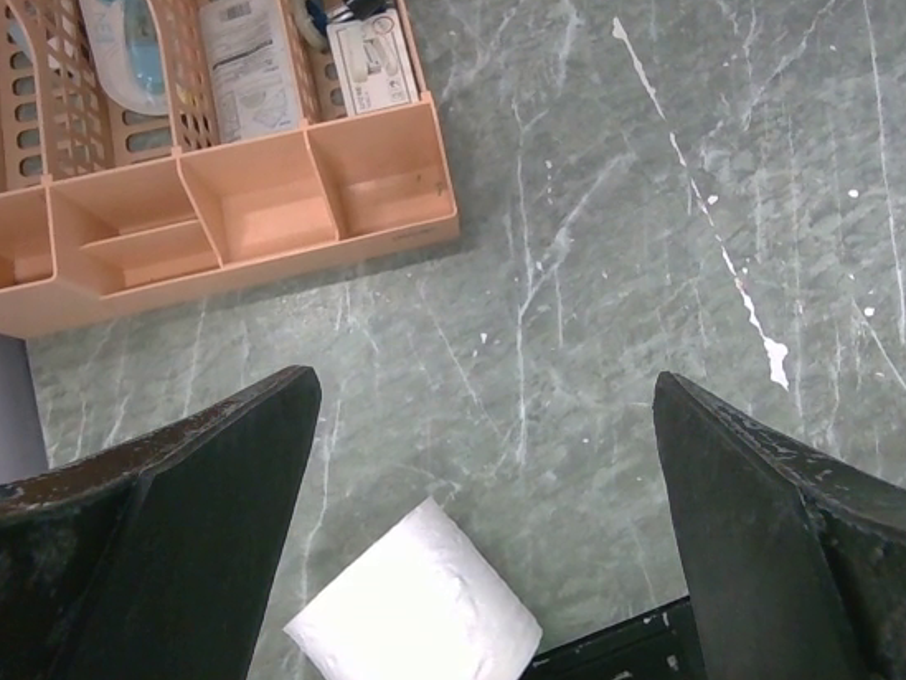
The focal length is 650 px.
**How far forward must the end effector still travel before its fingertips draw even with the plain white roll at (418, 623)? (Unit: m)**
Roughly 0.006 m

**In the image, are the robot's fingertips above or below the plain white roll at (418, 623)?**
Above

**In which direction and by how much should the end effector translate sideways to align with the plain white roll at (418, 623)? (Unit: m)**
Left: 0.048 m

